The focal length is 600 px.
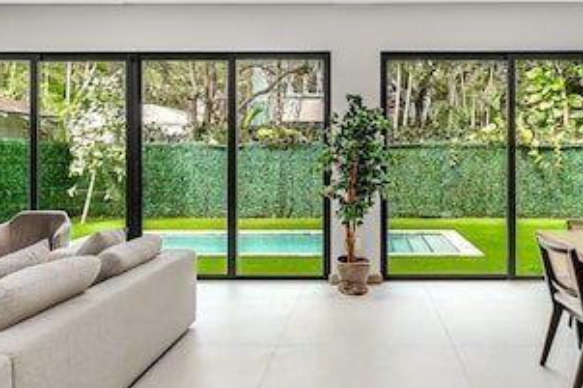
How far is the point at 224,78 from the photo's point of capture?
20.1 feet

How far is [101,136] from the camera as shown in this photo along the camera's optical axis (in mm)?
6343

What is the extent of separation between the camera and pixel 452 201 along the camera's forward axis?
5.97m

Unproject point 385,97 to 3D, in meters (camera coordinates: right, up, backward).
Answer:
(0.96, 0.98, -5.91)

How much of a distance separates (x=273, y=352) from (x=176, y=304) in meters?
0.74

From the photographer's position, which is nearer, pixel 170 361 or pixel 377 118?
pixel 170 361

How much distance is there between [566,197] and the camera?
5.81 meters

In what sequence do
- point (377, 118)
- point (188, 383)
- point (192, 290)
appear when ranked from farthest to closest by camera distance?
point (377, 118) > point (192, 290) > point (188, 383)

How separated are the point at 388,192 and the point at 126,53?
2.99 m

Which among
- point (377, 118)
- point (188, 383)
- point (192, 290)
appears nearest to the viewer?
point (188, 383)

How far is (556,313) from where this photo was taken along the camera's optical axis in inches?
138

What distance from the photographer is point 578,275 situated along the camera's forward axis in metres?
3.00

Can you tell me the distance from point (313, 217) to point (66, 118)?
2.70m

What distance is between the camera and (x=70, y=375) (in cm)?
271

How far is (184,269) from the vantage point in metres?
4.34

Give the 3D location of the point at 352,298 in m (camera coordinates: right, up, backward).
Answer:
(0.56, -0.93, -5.38)

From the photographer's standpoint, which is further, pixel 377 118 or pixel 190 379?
pixel 377 118

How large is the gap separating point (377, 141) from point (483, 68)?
56.4 inches

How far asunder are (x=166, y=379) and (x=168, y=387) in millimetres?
125

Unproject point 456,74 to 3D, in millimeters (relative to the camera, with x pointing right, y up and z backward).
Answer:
(1684, 1218, -5861)

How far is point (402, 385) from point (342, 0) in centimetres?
376

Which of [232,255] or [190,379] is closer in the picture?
[190,379]

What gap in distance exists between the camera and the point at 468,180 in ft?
19.5
